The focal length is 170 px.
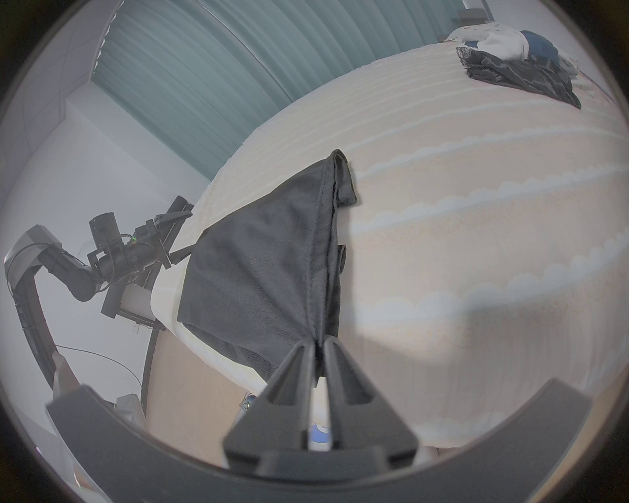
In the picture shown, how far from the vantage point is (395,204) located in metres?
0.137

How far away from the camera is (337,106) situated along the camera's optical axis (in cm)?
37.0

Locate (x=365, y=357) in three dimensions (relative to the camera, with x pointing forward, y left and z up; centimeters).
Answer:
(9.4, -3.2, -6.6)

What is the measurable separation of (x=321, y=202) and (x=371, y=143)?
0.134m

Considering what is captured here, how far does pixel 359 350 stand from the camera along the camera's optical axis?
0.098m

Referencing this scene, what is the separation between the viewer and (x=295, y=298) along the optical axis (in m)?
0.122

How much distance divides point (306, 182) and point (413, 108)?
0.719 ft

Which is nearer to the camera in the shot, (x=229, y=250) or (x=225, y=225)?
(x=229, y=250)

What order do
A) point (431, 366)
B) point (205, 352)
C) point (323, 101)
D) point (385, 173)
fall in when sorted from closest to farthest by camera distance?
point (431, 366) → point (385, 173) → point (205, 352) → point (323, 101)

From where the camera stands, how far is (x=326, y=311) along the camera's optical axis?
101mm

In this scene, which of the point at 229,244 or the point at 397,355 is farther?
the point at 229,244

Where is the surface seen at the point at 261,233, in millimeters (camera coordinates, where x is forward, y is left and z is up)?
(185, 59, 20)

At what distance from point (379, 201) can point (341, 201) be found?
0.119 feet

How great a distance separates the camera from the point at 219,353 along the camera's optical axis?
168mm

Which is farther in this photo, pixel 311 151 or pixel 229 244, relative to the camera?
pixel 311 151

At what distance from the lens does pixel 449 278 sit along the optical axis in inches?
3.48

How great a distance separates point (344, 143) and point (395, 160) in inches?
4.36

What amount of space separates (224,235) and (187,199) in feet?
7.603

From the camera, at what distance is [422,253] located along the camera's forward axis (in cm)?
10.6

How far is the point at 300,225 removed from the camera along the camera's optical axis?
0.523 feet

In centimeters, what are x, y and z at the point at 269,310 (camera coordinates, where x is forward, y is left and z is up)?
(13.0, 3.6, -4.7)

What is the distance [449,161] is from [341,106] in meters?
0.375

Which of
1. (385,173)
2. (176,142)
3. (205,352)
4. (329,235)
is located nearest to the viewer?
(329,235)
